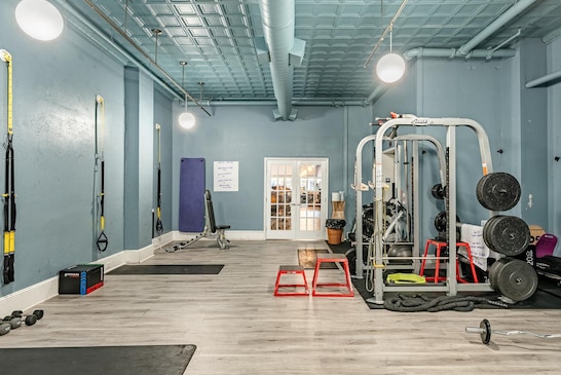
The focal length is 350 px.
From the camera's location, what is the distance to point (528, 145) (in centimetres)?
503

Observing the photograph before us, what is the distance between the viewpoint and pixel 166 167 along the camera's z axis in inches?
329

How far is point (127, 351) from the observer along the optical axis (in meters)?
2.69

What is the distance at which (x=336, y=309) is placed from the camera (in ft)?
11.7

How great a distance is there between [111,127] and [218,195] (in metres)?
3.58

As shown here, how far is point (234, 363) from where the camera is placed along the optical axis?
8.15 feet

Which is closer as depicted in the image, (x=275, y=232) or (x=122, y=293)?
(x=122, y=293)

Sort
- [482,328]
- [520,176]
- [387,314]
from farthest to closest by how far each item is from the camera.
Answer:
[520,176], [387,314], [482,328]

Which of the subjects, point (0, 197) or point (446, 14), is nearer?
point (0, 197)

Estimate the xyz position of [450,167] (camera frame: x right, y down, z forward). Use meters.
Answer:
(1.92, -0.22, 3.81)

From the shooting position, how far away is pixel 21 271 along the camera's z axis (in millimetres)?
3677

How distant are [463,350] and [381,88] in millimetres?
5715

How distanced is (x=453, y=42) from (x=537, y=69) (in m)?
1.30

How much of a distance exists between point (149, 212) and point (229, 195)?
2.50m

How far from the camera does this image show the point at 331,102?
8.31 meters

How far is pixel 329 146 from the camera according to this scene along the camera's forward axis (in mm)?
8708

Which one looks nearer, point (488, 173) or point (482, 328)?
point (482, 328)

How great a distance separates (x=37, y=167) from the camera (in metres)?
3.91

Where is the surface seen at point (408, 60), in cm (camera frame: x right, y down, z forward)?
(217, -216, 578)

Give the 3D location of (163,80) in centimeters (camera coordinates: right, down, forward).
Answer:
(-243, -223, 735)

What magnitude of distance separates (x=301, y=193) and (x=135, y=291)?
201 inches

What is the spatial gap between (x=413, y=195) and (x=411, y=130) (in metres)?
1.39

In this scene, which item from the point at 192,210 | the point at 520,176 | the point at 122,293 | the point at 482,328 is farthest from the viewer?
the point at 192,210
